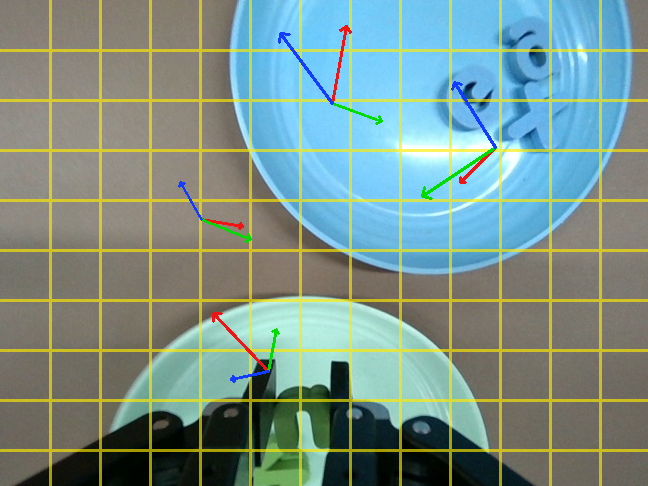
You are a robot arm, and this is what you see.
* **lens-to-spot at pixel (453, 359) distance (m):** 0.230
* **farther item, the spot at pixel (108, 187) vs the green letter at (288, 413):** spot at pixel (108, 187)
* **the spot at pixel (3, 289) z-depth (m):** 0.209
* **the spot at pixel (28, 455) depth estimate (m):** 0.217
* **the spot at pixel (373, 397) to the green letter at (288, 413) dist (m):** 0.083
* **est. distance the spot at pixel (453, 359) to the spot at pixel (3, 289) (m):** 0.252
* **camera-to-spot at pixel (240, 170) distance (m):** 0.213
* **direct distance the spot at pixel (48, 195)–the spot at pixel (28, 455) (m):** 0.144
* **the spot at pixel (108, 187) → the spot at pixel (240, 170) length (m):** 0.071
